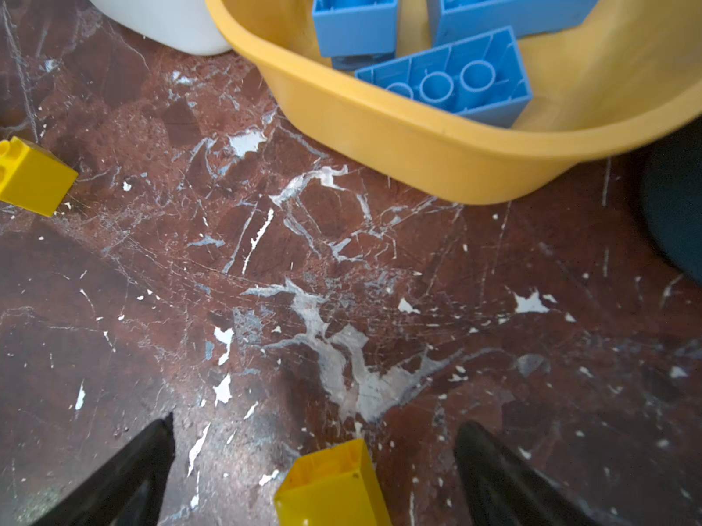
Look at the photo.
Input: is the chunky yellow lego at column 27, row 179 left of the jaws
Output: Yes.
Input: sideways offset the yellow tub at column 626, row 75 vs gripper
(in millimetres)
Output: 120 right
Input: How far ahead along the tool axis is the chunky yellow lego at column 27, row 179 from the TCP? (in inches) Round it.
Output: 4
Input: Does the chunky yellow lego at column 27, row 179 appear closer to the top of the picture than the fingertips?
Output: Yes.
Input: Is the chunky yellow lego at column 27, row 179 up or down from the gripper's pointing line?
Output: up
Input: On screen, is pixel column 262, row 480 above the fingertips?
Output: No.
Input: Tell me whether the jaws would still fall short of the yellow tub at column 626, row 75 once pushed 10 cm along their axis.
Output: No.
